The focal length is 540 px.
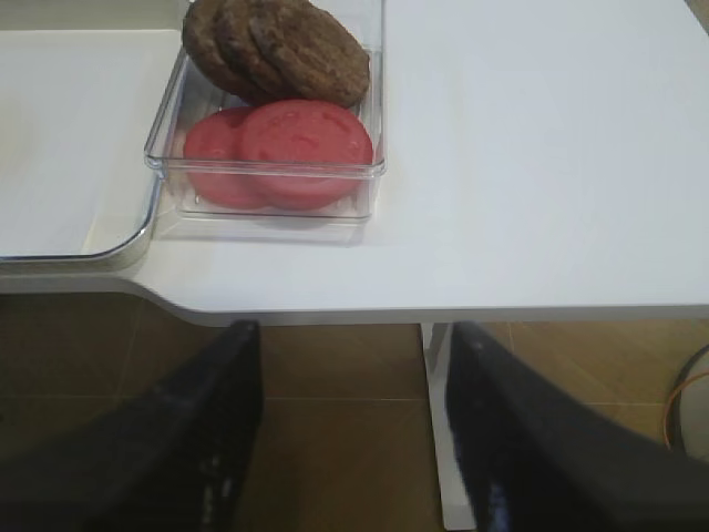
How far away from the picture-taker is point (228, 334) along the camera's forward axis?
4.24 inches

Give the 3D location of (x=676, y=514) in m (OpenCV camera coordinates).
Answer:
(0.029, 0.024, 0.050)

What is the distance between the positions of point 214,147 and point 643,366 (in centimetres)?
108.6

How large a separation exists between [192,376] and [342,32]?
363 millimetres

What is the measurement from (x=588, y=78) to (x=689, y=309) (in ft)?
0.680

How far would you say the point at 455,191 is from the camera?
354mm

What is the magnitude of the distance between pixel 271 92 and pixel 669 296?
272 millimetres

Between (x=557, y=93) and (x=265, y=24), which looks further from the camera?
(x=557, y=93)

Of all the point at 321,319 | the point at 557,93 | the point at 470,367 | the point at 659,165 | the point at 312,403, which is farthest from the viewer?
the point at 312,403

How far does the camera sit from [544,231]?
1.106 ft

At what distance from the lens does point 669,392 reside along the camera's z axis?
1099mm

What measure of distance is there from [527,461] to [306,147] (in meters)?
0.286

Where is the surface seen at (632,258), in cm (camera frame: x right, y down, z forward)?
(16.4, 0.6, 32.6)

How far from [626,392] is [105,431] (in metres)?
1.207

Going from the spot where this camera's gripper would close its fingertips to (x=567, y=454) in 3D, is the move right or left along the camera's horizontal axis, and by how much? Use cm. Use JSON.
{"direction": "right", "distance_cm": 2.6}

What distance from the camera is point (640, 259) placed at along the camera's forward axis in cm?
32.6

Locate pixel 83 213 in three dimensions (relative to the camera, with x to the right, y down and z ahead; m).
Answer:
(-0.167, -0.022, 0.332)

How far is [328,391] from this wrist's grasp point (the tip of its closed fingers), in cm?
100.5

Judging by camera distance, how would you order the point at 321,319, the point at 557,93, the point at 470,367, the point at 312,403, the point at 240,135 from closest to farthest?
the point at 470,367 → the point at 321,319 → the point at 240,135 → the point at 557,93 → the point at 312,403

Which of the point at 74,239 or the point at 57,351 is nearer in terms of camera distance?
the point at 74,239

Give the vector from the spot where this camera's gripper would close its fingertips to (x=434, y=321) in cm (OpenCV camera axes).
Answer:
(4.5, 1.7, 19.1)

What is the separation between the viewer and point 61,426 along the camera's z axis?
104.4 centimetres

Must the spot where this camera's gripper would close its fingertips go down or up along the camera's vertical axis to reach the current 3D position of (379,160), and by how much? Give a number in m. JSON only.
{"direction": "up", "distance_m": 0.080}

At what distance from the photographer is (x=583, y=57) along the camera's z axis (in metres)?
0.445

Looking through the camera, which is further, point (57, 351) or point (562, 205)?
point (57, 351)

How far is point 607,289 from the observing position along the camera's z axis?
31.3 cm

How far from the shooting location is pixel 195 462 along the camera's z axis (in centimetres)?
7.7
